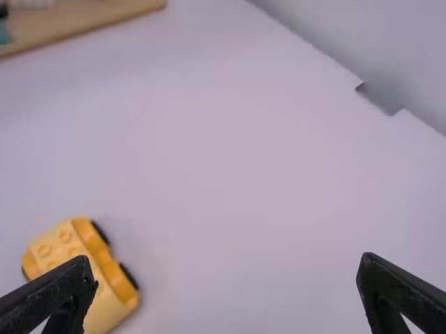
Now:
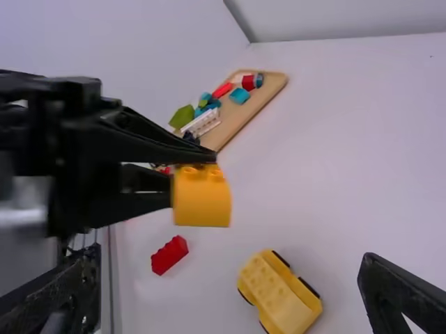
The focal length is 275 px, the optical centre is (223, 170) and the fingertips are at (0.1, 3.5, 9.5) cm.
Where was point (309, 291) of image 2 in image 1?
[127, 281]
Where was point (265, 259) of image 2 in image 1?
[77, 231]
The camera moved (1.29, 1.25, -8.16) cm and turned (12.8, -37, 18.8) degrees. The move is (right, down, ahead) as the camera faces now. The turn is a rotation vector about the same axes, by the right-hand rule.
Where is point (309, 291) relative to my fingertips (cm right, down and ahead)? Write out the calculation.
Match in image 1: (127, 281)
Lens distortion: small
Without the rotation = (127, 281) rotated by (-12.8, 37, -18.8) degrees = (369, 366)
Disparity in y = 366 - 291 = 75 px
Pixels from centre = 366 - 170 = 196 px
Depth = (focal length · move down - pixels from centre · move ahead) / disparity = (275 · 1.25 - 196 · (-8.16)) / 75 = (343.75 - (-1599.36)) / 75 = 1943.11 / 75 = 25.9 cm
Right of the camera ≈ 8.1 cm
Down from the camera ≈ 11.6 cm
From the fingertips = (right, down, depth) - fingertips = (8.1, 11.6, 25.9) - (0.1, 3.5, 9.5) = (8.0, 8.1, 16.4) cm
Between the fingers? no
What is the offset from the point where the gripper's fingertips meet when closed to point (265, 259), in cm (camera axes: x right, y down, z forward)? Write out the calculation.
Match in image 1: (77, 231)
Lens distortion: small
Without the rotation = (77, 231) rotated by (-12.8, 37, -18.8) degrees = (298, 308)
Disparity in y = 308 - 259 = 49 px
Pixels from centre = 308 - 170 = 138 px
Depth = (focal length · move down - pixels from centre · move ahead) / disparity = (275 · 1.25 - 138 · (-8.16)) / 49 = (343.75 - (-1126.08)) / 49 = 1469.83 / 49 = 30.0 cm
Right of the camera = (x - centre x) · depth / focal length = (265 - 223) · 30.0 / 275 = 4.6 cm
Down from the camera = (y - centre y) · depth / focal length = (259 - 170) · 30.0 / 275 = 9.7 cm
From the fingertips = (right, down, depth) - fingertips = (4.6, 9.7, 30.0) - (0.1, 3.5, 9.5) = (4.5, 6.2, 20.5) cm
Between the fingers? no
